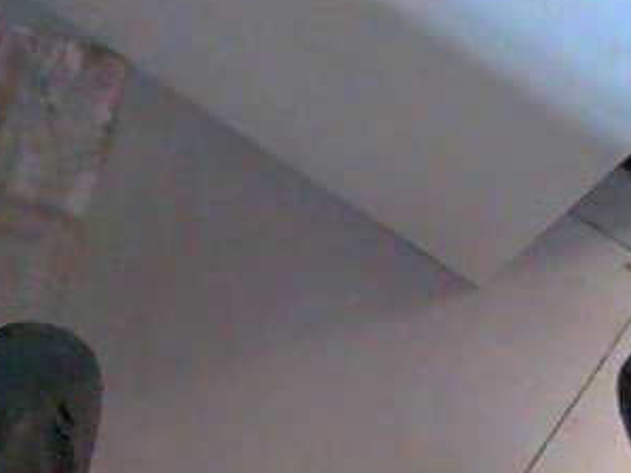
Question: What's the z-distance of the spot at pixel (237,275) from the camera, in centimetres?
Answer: That's 63.6cm.

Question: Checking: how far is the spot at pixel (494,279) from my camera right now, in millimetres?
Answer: Roughly 620mm from the viewpoint.

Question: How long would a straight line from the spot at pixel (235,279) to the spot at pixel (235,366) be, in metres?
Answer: I get 0.064m.

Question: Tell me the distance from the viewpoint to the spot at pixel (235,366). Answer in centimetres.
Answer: Looks like 62.4cm.

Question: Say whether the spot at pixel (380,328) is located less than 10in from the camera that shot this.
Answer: No

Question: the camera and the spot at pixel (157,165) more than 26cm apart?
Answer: Yes

